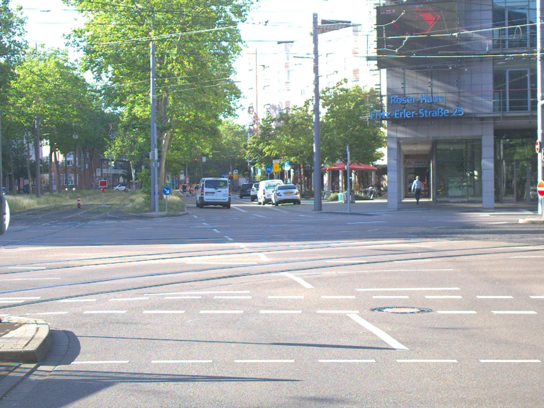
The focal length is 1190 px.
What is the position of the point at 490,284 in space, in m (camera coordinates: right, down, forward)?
(3.30, 1.21, 17.91)

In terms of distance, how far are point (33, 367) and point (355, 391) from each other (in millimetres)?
2938

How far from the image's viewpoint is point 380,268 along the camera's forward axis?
21.3 metres

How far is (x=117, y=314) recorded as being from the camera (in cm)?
1410

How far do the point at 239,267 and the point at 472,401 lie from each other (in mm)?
13417

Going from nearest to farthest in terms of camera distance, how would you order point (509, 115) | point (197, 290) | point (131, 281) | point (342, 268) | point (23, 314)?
point (23, 314), point (197, 290), point (131, 281), point (342, 268), point (509, 115)

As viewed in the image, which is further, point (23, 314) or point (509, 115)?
point (509, 115)

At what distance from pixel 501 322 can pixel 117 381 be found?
5.48 meters

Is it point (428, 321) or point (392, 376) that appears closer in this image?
point (392, 376)

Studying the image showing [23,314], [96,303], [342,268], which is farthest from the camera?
[342,268]

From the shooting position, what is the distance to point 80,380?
941cm

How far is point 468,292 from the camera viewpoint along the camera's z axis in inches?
663

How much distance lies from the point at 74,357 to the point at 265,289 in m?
7.02

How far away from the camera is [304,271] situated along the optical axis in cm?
2141

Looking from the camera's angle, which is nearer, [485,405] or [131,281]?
[485,405]

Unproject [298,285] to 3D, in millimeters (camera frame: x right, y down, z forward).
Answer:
(396, 1221, 17859)

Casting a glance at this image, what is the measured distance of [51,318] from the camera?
45.6ft

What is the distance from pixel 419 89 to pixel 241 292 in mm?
48604

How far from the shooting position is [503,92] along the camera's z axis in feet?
206

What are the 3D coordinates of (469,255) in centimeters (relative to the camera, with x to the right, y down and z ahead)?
(414, 107, 2491)

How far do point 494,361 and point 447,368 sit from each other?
2.15 ft

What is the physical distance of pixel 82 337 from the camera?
11.9m

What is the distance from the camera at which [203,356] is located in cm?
1063
